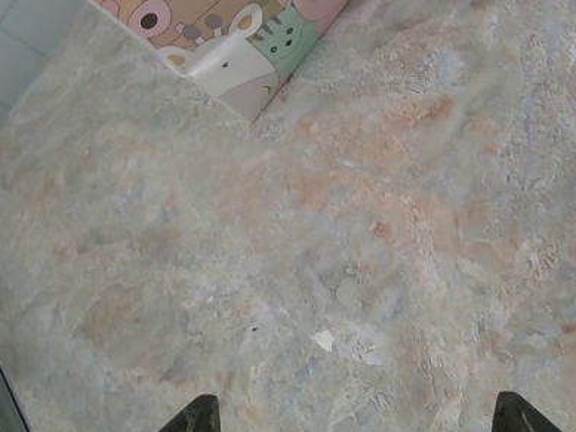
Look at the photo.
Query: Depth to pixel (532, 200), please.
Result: It's roughly 222 millimetres from the lens.
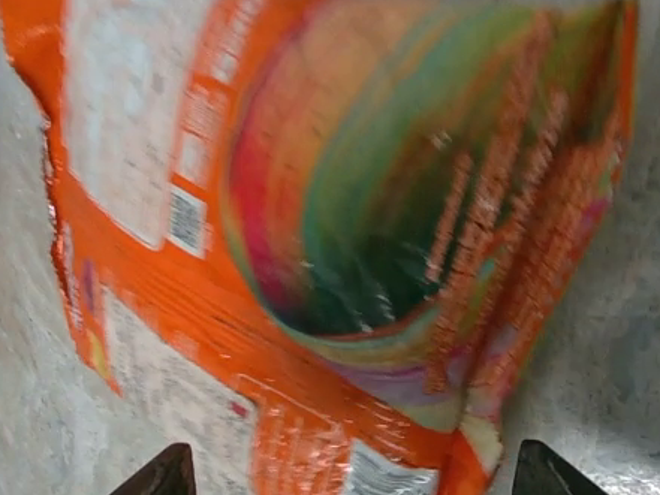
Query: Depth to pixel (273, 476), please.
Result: It's roughly 120 millimetres from the lens.
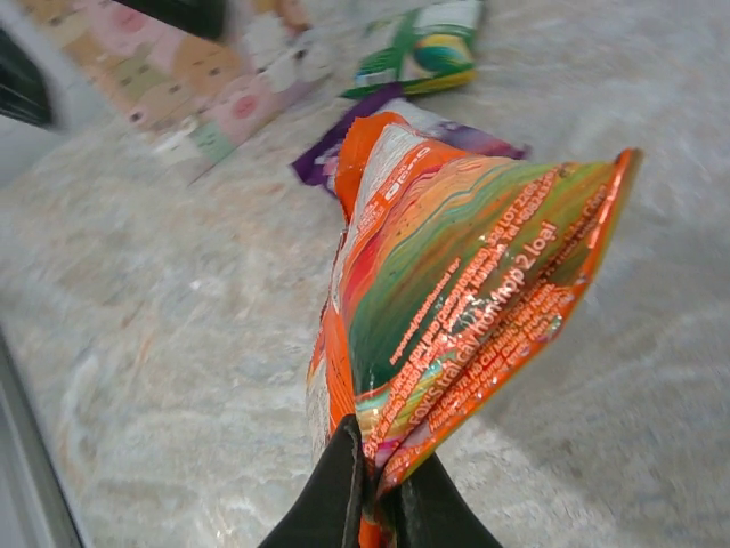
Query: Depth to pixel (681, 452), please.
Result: It's roughly 224 millimetres from the lens.
